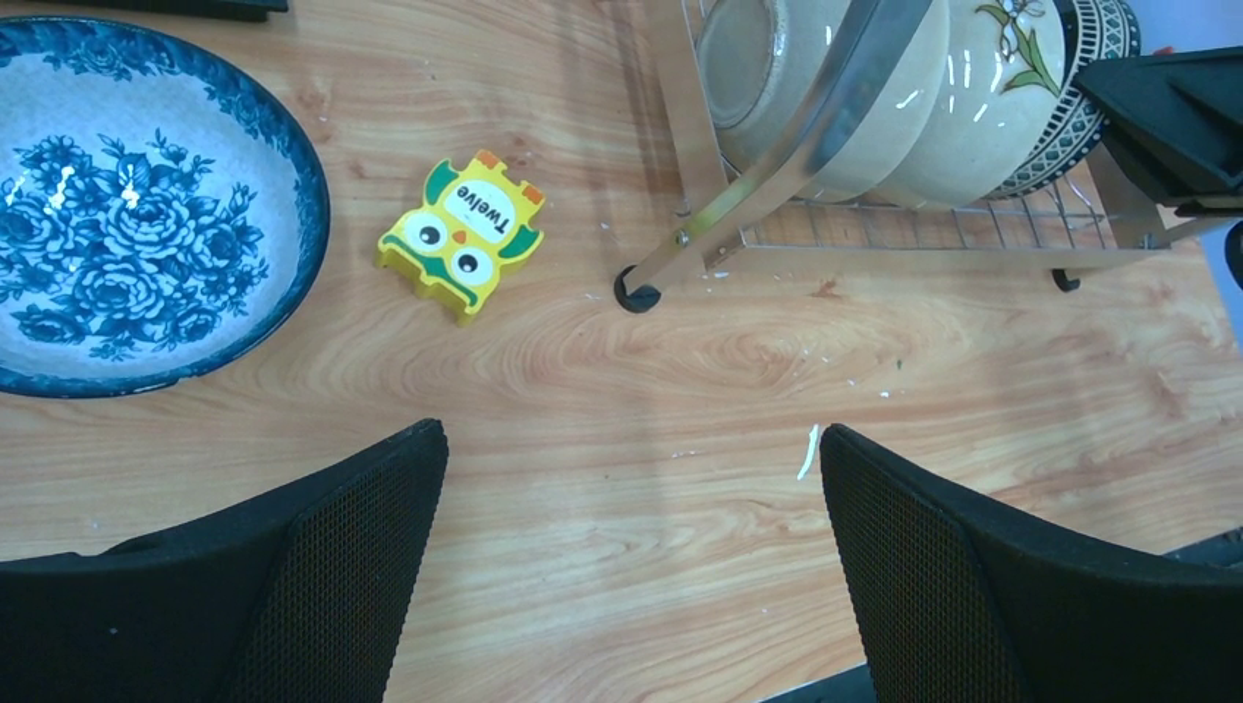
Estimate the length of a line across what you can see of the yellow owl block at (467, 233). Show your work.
Real size: about 4.7 cm
Endpoints: (424, 201), (515, 270)
Size in pixels = sqrt((515 - 424)^2 + (270 - 201)^2) = 114 px
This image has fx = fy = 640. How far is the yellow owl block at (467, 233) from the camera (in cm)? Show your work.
Depth = focal length * real size / size in pixels = 640 * 4.7 / 114 = 26.4 cm
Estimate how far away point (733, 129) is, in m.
0.265
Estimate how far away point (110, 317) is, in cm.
21.1
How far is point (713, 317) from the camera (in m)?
0.335
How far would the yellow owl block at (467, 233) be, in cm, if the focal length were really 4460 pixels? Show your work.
Depth = focal length * real size / size in pixels = 4460 * 4.7 / 114 = 183.9 cm
